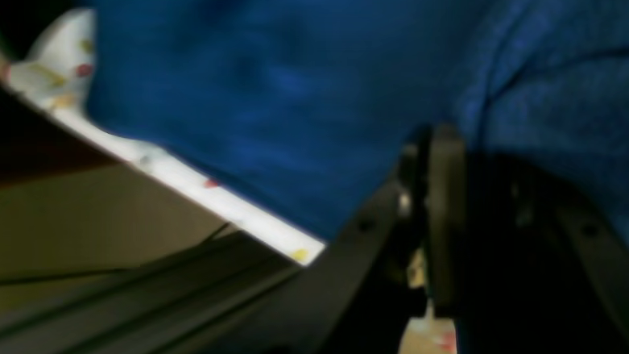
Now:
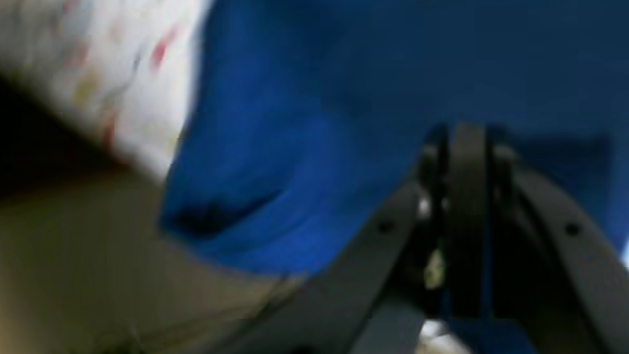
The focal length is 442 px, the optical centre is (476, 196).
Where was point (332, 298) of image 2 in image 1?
on the gripper
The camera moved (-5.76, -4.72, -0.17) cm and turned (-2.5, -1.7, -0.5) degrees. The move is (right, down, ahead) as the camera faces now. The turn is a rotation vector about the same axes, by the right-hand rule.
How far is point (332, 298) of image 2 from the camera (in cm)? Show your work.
In image 1: it moves with the camera, so can't triangulate
Depth ≈ 6.8 cm
